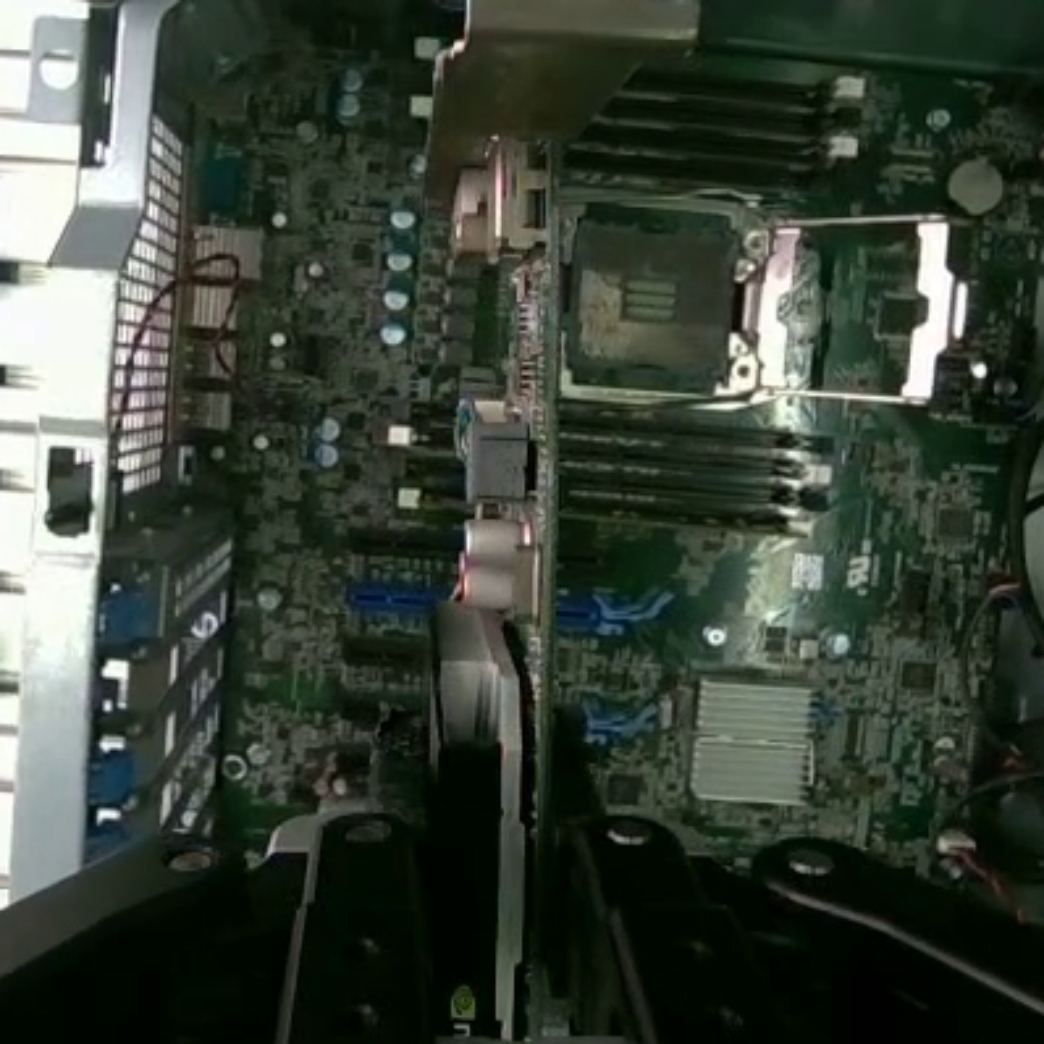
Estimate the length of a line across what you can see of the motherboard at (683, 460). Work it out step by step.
True size ≈ 29.2 cm
Edge pixels: (204, 447), (998, 469)
Size in the image = √((998 - 204)² + (469 - 447)²) = 794 px
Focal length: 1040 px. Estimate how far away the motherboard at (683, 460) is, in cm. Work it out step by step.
Distance from the camera = focal length × true size / size in the image = 1040 × 29.2 / 794 = 38.2 cm
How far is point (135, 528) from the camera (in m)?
0.296
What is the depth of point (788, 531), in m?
0.371
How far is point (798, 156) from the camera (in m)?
0.368
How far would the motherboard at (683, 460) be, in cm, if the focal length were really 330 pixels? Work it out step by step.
Distance from the camera = focal length × true size / size in the image = 330 × 29.2 / 794 = 12.1 cm
